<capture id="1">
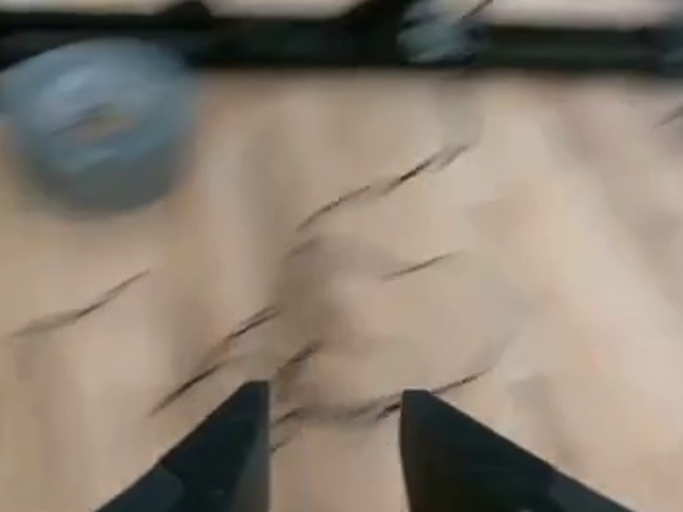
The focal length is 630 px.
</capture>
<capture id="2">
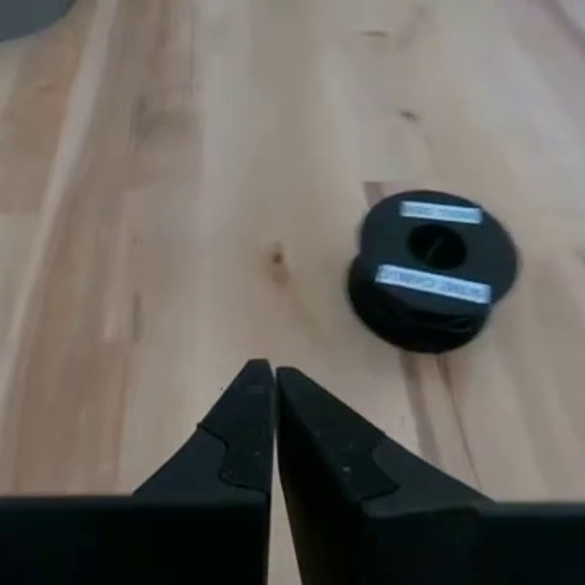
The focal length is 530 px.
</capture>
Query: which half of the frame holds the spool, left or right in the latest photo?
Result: Right
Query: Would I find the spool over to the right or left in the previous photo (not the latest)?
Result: Left
